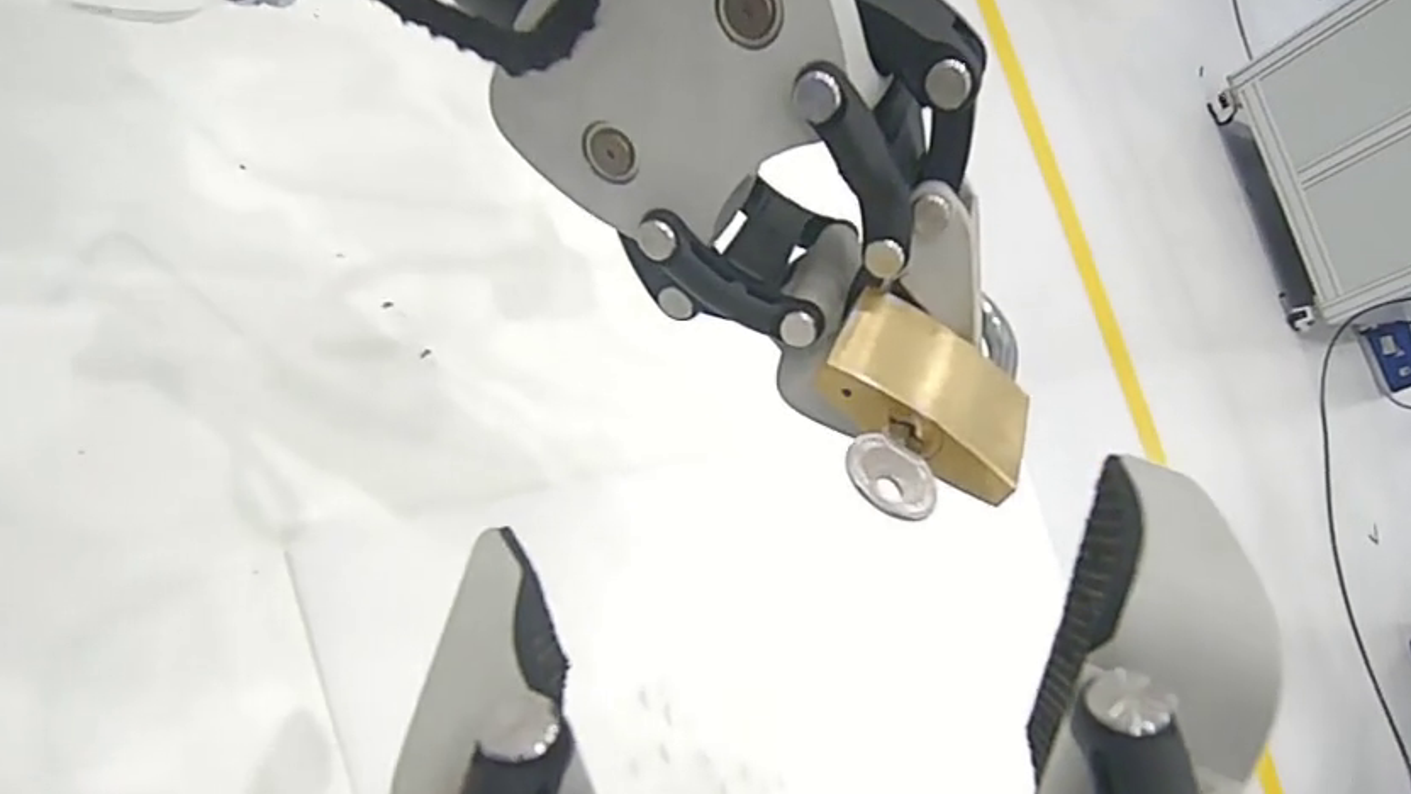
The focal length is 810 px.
If someone blew on the lock from the side facing the middle of the photo, which way would it drift in the image, right or left? Answer: Right
To shove the lock toward the middle of the image, which side of it do you press on, right or left? Answer: Right
